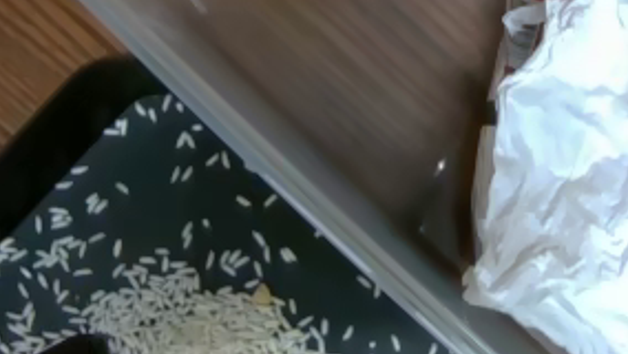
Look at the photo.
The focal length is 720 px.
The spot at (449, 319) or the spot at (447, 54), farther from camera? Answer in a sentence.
The spot at (447, 54) is farther.
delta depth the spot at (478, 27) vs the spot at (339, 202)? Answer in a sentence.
It's 7.8 centimetres deeper.
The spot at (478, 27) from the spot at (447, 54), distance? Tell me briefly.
About 1.8 centimetres apart.
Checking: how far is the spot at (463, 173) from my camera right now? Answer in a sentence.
The spot at (463, 173) sits about 29.9 centimetres away.
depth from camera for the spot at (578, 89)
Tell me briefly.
24.6 centimetres, roughly.
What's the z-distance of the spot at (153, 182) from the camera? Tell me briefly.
About 30.4 centimetres from the camera.
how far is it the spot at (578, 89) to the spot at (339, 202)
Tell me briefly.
About 9.9 centimetres apart.
